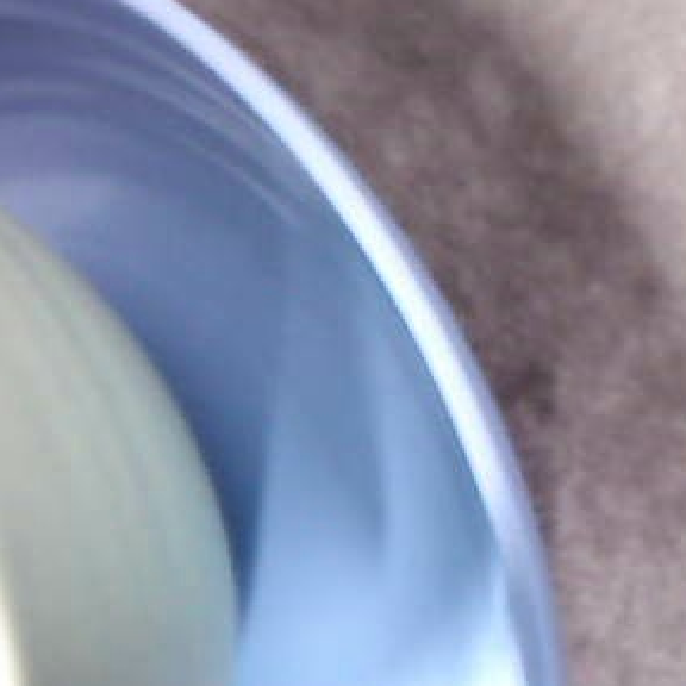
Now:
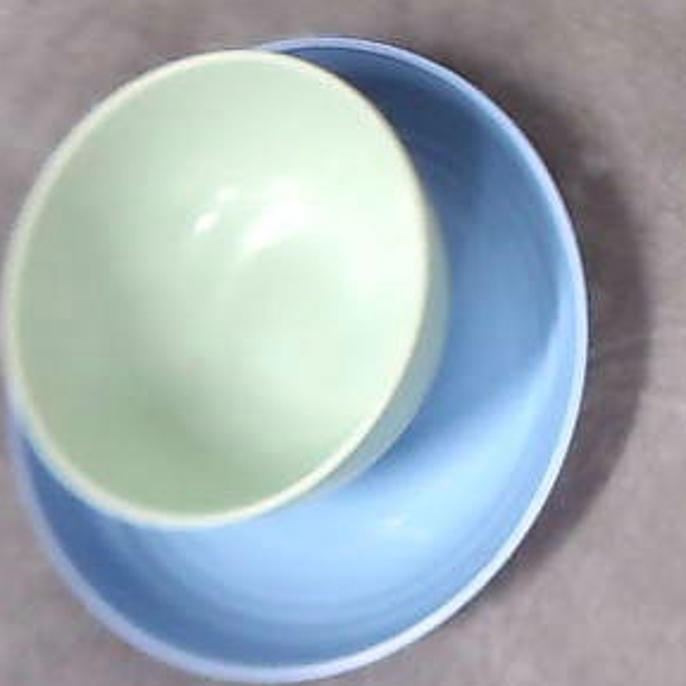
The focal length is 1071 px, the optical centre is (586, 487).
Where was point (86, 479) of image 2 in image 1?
out of view
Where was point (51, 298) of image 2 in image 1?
out of view
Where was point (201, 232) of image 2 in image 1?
out of view
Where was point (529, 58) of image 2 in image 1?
out of view
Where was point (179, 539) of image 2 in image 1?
out of view
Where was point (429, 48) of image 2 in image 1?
out of view
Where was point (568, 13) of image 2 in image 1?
out of view
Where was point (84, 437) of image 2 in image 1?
out of view
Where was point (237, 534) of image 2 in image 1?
out of view
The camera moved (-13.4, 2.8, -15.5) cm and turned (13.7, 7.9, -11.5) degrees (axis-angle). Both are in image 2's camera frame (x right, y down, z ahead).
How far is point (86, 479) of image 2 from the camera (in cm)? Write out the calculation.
In image 1: out of view, so can't triangulate
Depth by eye: about 30.4 cm
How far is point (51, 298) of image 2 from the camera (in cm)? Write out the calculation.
In image 1: out of view, so can't triangulate
Depth by eye: about 32.5 cm
